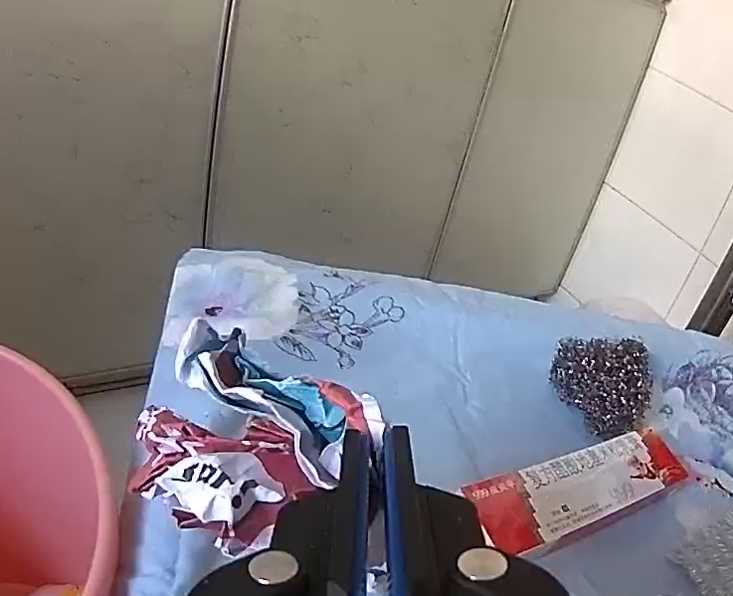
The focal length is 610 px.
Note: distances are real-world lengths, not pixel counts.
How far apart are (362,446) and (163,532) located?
15.5 cm

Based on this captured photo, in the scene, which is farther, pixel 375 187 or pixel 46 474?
pixel 375 187

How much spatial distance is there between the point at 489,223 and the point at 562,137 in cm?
20.1

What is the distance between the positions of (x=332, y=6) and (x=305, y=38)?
0.050 meters

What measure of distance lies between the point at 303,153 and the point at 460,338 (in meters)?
0.477

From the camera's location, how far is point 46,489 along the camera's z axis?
0.307 meters

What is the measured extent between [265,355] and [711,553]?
27.3cm

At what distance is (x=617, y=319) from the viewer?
0.428m

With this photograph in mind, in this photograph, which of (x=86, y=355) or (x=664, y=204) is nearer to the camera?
(x=86, y=355)

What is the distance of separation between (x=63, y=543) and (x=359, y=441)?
31.8 cm

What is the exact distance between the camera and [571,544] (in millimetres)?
275

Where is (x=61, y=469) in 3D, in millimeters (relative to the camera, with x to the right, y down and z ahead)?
(-157, 88, 278)

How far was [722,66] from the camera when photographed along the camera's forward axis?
2.857ft

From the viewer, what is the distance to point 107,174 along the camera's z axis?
2.172 feet

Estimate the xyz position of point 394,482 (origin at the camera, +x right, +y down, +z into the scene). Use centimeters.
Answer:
(0.5, 3.2, 10.2)

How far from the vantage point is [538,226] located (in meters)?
1.129

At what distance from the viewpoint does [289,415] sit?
0.133 meters

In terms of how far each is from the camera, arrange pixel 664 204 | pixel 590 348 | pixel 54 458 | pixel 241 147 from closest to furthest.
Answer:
1. pixel 54 458
2. pixel 590 348
3. pixel 241 147
4. pixel 664 204

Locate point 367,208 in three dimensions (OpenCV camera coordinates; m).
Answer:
(0.001, -0.131, 0.892)

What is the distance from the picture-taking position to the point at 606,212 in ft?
3.788

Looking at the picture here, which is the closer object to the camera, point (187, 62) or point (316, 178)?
point (187, 62)

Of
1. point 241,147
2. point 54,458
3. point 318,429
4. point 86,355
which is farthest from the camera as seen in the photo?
point 86,355

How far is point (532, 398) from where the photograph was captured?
0.355m
